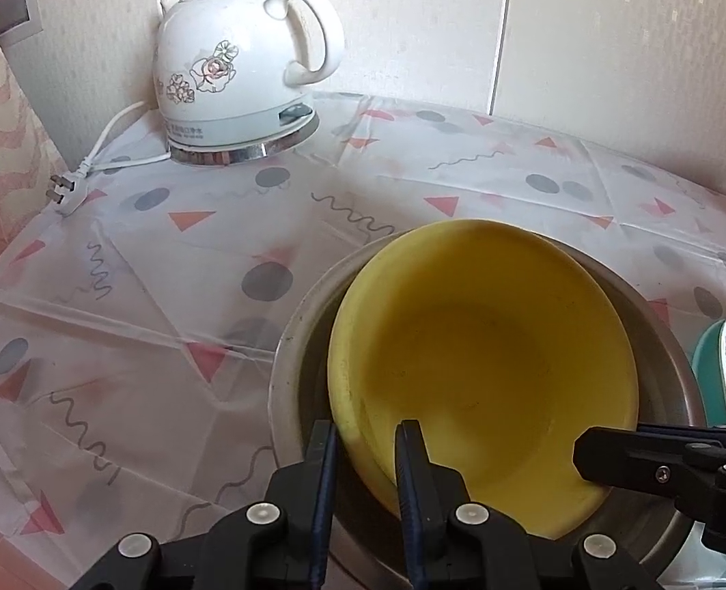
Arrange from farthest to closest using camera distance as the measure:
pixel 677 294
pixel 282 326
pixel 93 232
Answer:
pixel 93 232 > pixel 677 294 > pixel 282 326

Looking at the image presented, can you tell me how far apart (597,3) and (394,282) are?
1.387ft

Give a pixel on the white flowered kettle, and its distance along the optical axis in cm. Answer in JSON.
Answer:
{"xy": [230, 71], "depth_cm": 28.8}

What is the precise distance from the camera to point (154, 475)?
0.159m

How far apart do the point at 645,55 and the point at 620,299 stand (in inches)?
14.95

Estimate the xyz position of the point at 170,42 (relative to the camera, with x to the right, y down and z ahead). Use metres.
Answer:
(-0.158, -0.212, 0.275)

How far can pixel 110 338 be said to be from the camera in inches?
8.32

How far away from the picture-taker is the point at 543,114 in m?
0.426

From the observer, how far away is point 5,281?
245 millimetres

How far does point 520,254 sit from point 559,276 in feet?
0.062

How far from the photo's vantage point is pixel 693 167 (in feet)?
1.352

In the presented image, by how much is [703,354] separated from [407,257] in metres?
0.202

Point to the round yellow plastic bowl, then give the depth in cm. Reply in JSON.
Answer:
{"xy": [482, 365], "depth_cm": 16.9}

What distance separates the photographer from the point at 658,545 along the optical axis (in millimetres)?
96

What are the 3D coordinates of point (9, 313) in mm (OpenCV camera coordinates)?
(-254, 8, 222)

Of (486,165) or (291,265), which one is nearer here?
(291,265)

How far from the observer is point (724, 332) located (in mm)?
174

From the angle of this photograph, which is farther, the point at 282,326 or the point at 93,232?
the point at 93,232

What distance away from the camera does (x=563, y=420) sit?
5.97 inches
